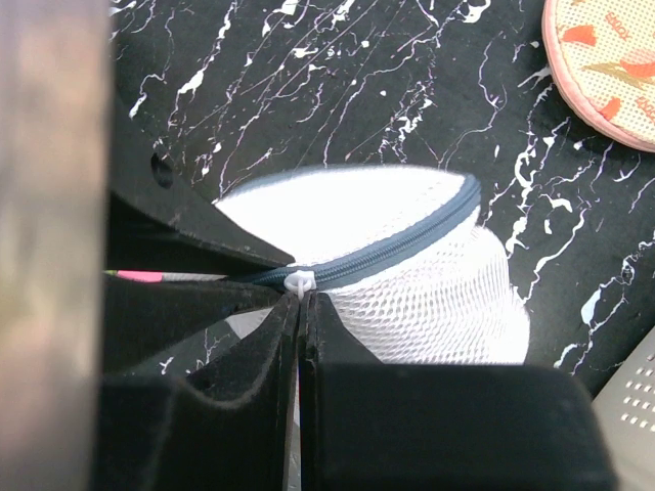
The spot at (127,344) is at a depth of 8.3 centimetres.
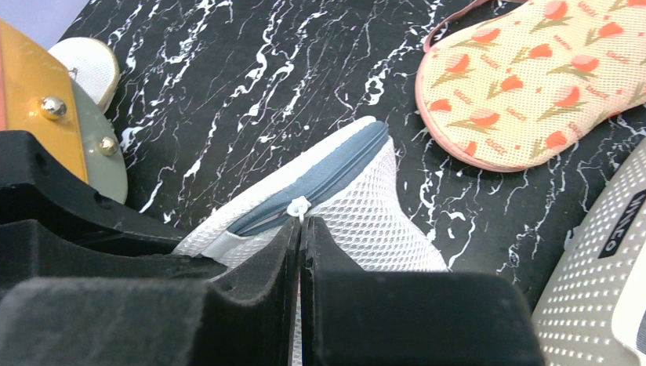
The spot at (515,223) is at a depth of 34.2 centimetres.
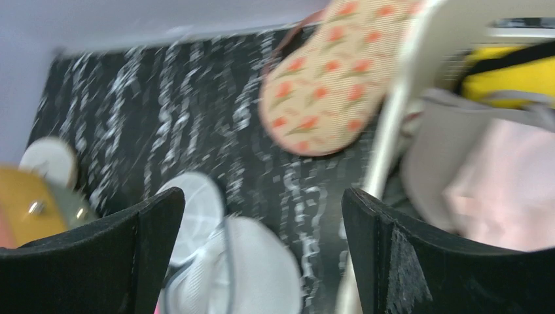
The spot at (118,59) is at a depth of 65.6 centimetres.
